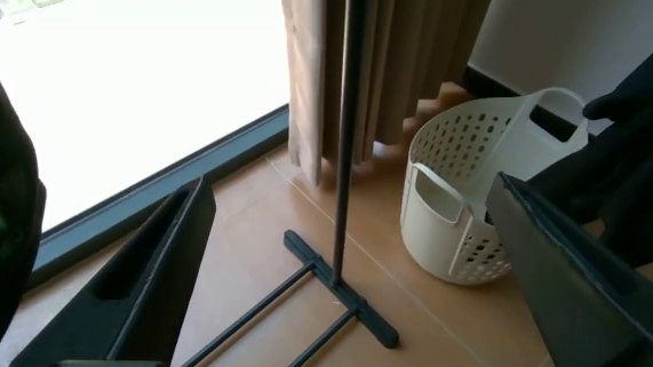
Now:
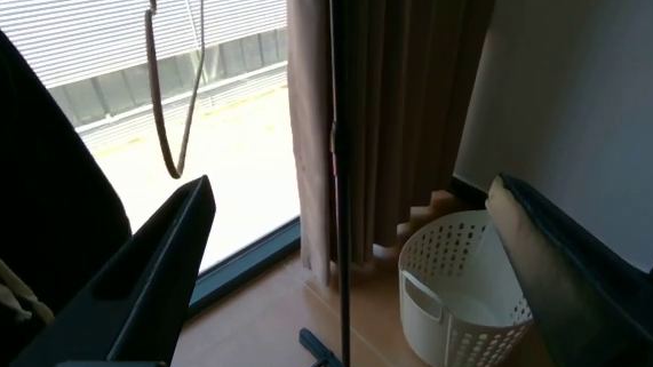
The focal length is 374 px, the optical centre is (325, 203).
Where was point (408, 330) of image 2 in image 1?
[410, 235]
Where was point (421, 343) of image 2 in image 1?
[423, 248]
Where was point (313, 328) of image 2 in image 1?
[300, 230]
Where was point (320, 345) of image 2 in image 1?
[308, 249]
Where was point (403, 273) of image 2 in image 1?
[415, 167]
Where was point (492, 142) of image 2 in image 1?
[525, 19]
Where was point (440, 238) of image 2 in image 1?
[455, 131]
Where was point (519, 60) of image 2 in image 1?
out of view
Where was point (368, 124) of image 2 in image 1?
out of view
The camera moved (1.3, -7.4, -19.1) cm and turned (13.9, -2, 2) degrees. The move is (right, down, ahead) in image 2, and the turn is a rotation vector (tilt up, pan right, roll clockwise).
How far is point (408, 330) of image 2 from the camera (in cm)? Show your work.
In image 1: (410, 235)
Lens distortion: small
Corrected for the turn = (410, 235) rotated by (-13.9, 2, -2) degrees = (431, 327)
Shift in x = 431 - 408 = 23 px
Pixels from centre = 431 - 325 = 106 px
Depth = (focal length × move right - pixels from centre × move ahead) / shift = (374 × 1.3 - 106 × (-19.1)) / 23 = (486.2 - (-2024.6)) / 23 = 2510.8 / 23 = 109.2 cm
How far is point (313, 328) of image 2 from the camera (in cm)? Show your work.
In image 1: (300, 230)
Lens distortion: small
Corrected for the turn = (300, 230) rotated by (-13.9, 2, -2) degrees = (315, 325)
Shift in y = 325 - 328 = -3 px, too small to triangulate
Depth by eye ≈ 122.2 cm
